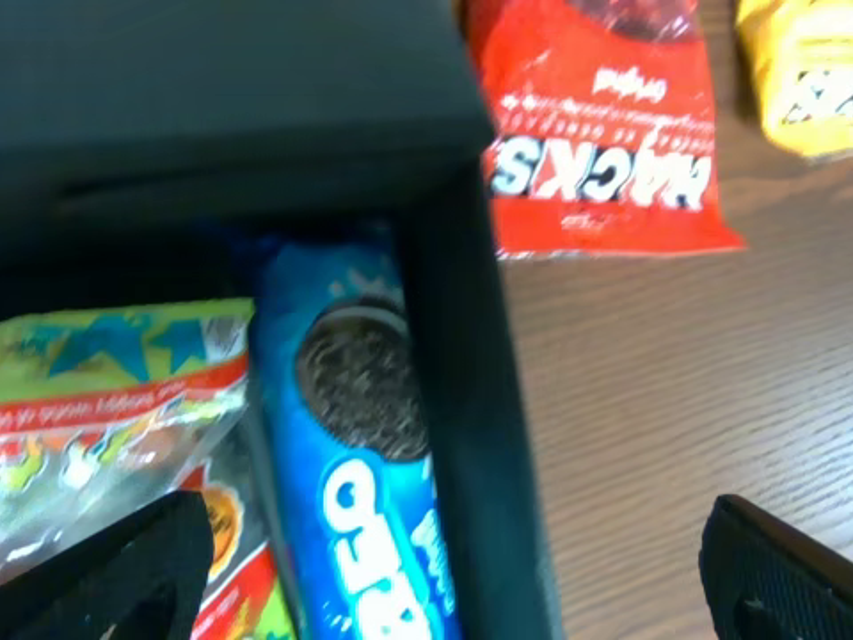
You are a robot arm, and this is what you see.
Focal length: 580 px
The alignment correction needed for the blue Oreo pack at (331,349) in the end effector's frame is 2.9 centimetres to the left and 0.3 centimetres up.
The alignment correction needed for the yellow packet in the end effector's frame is 15.8 centimetres to the right and 6.8 centimetres up.
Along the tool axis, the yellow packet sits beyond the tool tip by 18.6 centimetres.
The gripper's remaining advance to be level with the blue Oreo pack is 5.5 centimetres.
